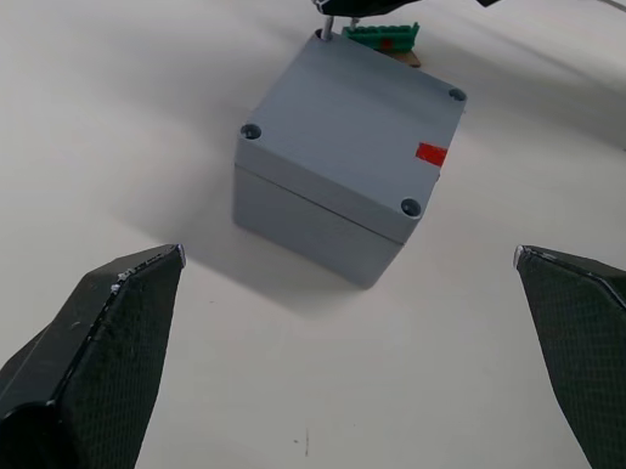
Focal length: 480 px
Work out how far point (184, 222) is from the camera's viewpoint.
(A) 129 millimeters
(B) 212 millimeters
(C) 78 millimeters
B
Estimate how far from the lens point (371, 271) is.
(A) 91 millimeters
(B) 42 millimeters
(C) 198 millimeters
C
is the camera less than 190 millimeters away from point (550, 78)
(A) Yes
(B) No
B
Depth reading at point (531, 74)?
(A) 30 millimeters
(B) 67 millimeters
(C) 321 millimeters
(D) 146 millimeters
C
What's the range from the camera to point (286, 167)?
(A) 272 millimeters
(B) 168 millimeters
B
